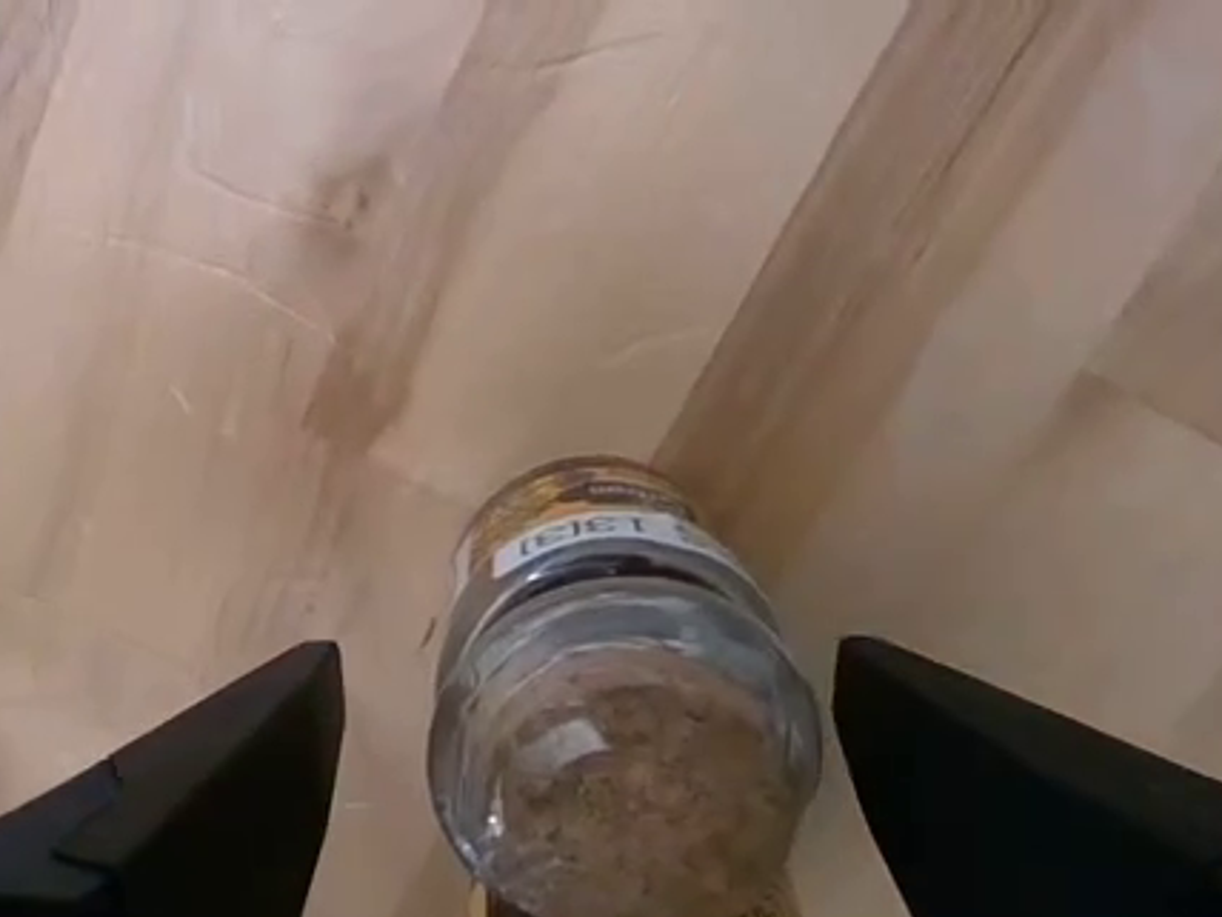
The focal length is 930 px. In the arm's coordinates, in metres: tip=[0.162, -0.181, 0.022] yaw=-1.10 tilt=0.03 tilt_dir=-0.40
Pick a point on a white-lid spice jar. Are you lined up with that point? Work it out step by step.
White-lid spice jar: pixel (626, 724)
Where the gripper would land: (575, 684)
Gap right in the picture ≈ 0.002 m
Gap up in the picture ≈ 0.008 m (measured parallel to the ground, though from here the point appears below the landing spot)
Picture right, in the arm's axes = (cos(yaw), sin(yaw)) = (cos(-1.10), sin(-1.10)) = (0.454, -0.891)
Picture up, in the arm's axes = (-sin(yaw), cos(yaw)) = (0.891, 0.454)
Move = gap right × picture right + gap up × picture up = 0.002 × (0.454, -0.891) + 0.008 × (0.891, 0.454) = (0.008, 0.002) m
Goal = tip + move = (0.162, -0.181) + (0.008, 0.002) = (0.170, -0.179) m
Distance to move = √(0.008² + 0.002²) = 0.008 m
Lined up (within 0.02 m)? 0.008 < 0.02, so yes
